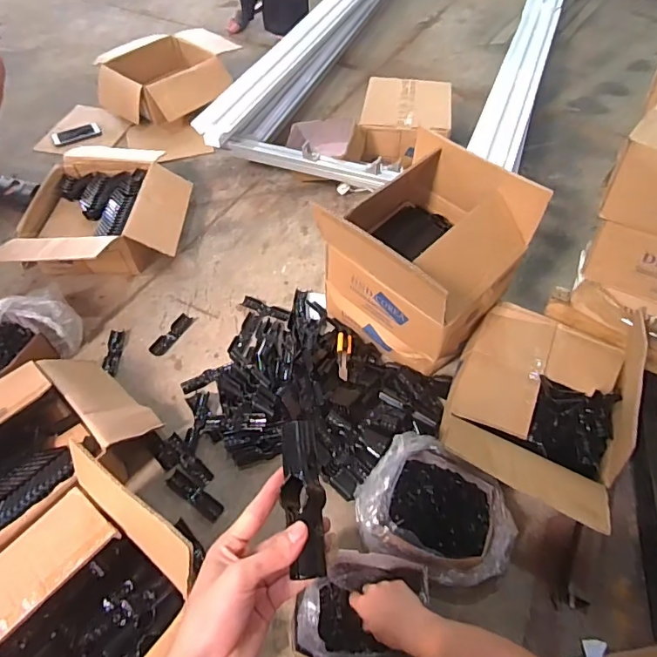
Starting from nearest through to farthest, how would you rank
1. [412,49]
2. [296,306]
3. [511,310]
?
[511,310]
[296,306]
[412,49]

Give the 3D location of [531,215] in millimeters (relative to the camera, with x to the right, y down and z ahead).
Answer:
(392, -217, 939)

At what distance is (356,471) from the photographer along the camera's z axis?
3.036ft

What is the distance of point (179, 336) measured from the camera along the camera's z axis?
116.7cm

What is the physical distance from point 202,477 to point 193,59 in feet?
5.360

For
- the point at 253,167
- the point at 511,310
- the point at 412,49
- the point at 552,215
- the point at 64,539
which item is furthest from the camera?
the point at 412,49

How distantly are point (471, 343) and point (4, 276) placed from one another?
4.036 ft

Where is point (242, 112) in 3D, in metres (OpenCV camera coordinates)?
(-0.247, -0.621, 1.404)

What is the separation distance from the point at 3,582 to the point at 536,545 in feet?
2.843

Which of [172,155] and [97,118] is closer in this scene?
[172,155]

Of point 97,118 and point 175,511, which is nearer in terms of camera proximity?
point 175,511

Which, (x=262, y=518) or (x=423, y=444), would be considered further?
(x=423, y=444)

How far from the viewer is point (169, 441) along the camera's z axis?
99.0 centimetres

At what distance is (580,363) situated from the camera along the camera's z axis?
0.966 metres

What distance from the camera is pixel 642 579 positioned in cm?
84.8

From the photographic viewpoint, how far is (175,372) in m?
1.100

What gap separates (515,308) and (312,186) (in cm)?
76.5

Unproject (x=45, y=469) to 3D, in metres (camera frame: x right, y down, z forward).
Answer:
(-0.520, 0.259, 0.897)

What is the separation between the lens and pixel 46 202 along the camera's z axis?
132.4cm

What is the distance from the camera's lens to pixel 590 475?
85.5 centimetres

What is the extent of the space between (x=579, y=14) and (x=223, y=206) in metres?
1.987

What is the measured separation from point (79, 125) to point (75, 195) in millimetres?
514

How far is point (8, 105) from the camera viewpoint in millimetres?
1814
